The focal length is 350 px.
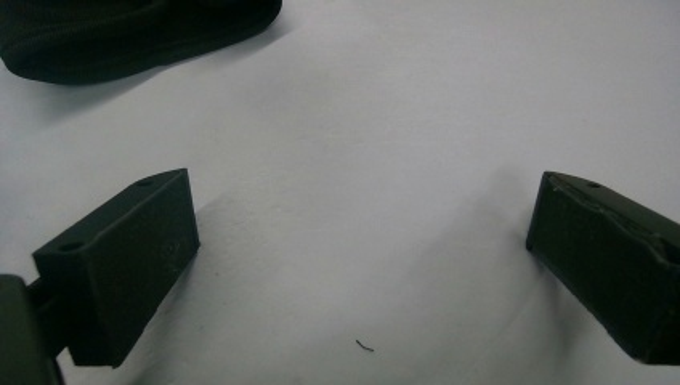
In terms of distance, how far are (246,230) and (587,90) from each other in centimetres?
12.4

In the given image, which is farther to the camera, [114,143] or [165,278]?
[114,143]

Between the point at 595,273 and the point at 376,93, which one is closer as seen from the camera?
the point at 595,273

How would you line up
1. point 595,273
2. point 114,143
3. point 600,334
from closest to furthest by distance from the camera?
point 595,273
point 600,334
point 114,143

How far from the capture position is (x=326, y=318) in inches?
3.45

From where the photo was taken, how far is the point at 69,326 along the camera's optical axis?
0.183 ft

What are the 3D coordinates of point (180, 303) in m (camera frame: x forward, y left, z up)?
(0.088, 0.040, -0.029)

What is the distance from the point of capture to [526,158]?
0.356ft

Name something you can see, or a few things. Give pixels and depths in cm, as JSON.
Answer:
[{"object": "glove cuff", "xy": [137, 37], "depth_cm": 11.9}]

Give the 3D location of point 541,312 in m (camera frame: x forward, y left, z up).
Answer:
(0.089, -0.053, -0.031)

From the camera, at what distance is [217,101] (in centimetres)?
11.5

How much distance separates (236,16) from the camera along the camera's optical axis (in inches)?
4.95

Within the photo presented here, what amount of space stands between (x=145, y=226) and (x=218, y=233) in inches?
1.18

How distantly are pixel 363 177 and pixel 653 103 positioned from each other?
0.344 feet

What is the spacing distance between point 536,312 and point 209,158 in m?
0.10

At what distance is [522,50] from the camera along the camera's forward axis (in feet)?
0.42

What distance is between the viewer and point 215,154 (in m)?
0.11

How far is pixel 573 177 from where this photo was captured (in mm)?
76
